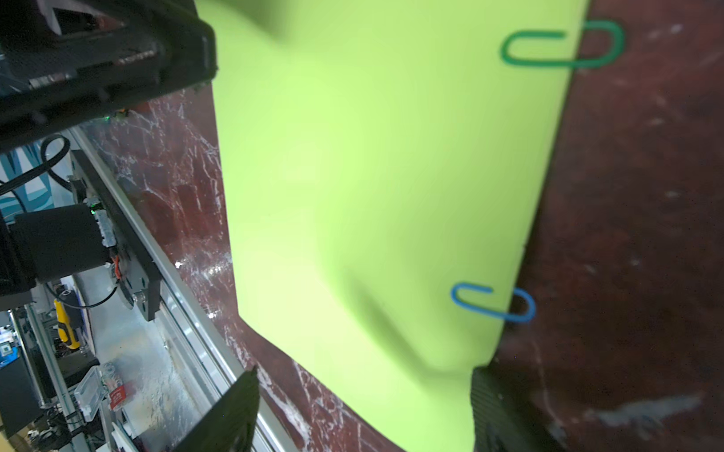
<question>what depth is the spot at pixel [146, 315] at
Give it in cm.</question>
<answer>Roughly 30.0 centimeters</answer>
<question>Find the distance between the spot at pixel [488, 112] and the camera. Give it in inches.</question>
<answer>Roughly 2.9 inches</answer>
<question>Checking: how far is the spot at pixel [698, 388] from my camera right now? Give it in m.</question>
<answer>Roughly 0.065 meters</answer>
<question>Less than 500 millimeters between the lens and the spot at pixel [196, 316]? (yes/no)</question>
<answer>Yes</answer>
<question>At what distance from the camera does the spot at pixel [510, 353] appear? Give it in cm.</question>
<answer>Roughly 8.9 centimeters</answer>
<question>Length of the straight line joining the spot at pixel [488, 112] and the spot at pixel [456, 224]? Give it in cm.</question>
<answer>Roughly 3.0 centimeters</answer>
